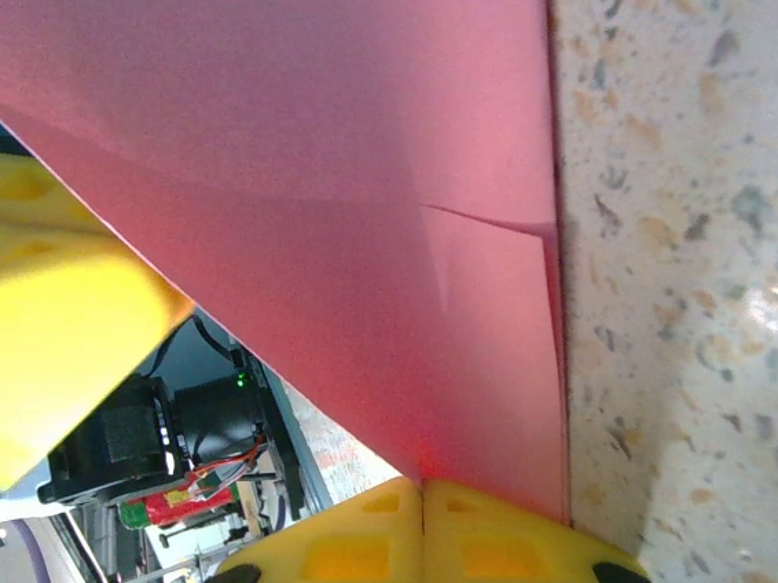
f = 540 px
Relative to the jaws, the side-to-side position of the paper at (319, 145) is 1.5 centimetres to the left.
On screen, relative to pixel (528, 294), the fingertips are lower.
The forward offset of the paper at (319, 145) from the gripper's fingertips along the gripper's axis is 0.7 centimetres.
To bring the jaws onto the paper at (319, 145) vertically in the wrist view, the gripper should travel 5.9 centimetres up.
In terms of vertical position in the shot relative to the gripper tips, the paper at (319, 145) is further up.
